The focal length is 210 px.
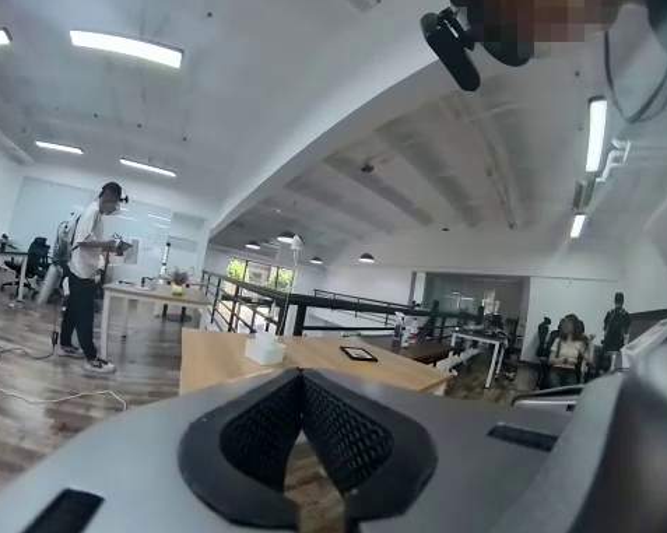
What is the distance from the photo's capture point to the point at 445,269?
568.5 cm

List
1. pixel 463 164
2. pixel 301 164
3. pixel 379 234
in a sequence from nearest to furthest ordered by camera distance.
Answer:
pixel 301 164
pixel 463 164
pixel 379 234

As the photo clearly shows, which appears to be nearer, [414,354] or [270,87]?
[414,354]

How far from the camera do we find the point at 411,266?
6132 mm

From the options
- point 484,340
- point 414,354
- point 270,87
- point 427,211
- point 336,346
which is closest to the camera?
point 336,346

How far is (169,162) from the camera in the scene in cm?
397.1

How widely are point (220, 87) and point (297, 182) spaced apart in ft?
9.128

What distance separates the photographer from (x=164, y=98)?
2.227 m

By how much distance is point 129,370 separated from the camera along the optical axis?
1.251 m

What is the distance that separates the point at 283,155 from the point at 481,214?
5.225 m

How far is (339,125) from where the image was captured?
1.251 m

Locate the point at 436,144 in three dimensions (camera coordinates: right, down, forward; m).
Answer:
(1.698, -1.917, 3.013)

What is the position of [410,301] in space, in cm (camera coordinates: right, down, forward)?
(220.8, 99.1, 595.1)

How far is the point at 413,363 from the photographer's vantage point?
114.6 centimetres

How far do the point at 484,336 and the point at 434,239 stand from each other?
3.622m

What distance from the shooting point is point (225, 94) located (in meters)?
2.379

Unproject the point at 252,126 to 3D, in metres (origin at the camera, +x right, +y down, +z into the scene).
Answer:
(-1.348, -2.477, 3.117)

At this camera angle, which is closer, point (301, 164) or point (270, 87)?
point (301, 164)

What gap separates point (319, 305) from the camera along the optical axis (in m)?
1.569

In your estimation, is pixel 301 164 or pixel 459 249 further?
pixel 459 249

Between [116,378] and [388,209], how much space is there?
6.085 m

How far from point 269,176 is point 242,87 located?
5.672ft

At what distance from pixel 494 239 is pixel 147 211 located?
8729 millimetres
